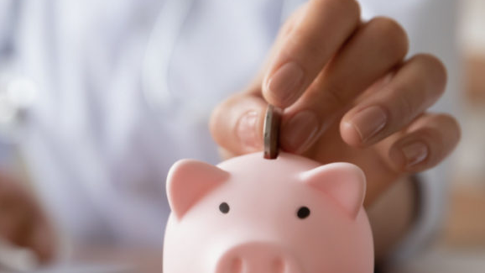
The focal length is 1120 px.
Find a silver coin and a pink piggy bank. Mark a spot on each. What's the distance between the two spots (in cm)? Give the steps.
Silver coin: at (271, 132), depth ≈ 40.6 cm
Pink piggy bank: at (266, 265), depth ≈ 38.1 cm
Difference across the image ≈ 4.7 cm
Depth difference = 40.6 - 38.1 = 2.5 cm
Total distance = √(difference across the image² + depth difference²) = √(4.7² + 2.5²) = 5.3 cm
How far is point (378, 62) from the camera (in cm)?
45.2
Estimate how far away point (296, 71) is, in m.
0.412
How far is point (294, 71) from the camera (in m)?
0.411
